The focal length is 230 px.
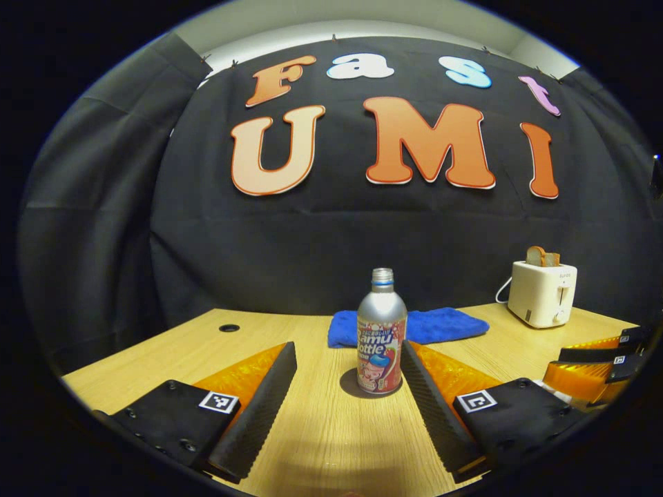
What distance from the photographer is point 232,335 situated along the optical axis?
16.05 inches

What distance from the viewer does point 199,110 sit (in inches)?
23.15

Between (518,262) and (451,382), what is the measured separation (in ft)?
1.986

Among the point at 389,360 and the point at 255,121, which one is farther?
the point at 255,121

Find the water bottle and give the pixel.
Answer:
(380, 333)

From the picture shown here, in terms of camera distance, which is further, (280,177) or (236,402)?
(280,177)

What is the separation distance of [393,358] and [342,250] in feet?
1.129

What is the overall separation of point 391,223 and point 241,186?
0.407 metres

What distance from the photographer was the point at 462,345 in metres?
0.326

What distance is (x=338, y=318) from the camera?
1.462 feet

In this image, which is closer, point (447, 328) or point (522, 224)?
point (447, 328)

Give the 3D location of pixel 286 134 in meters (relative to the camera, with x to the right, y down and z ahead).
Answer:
(-0.128, -0.354, 0.526)

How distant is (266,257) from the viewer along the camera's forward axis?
54.6cm

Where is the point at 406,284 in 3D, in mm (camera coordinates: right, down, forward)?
(196, 108, 548)

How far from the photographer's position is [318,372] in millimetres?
287

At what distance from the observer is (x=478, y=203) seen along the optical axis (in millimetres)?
498

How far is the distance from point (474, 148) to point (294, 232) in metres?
0.554

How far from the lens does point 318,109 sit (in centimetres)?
50.8
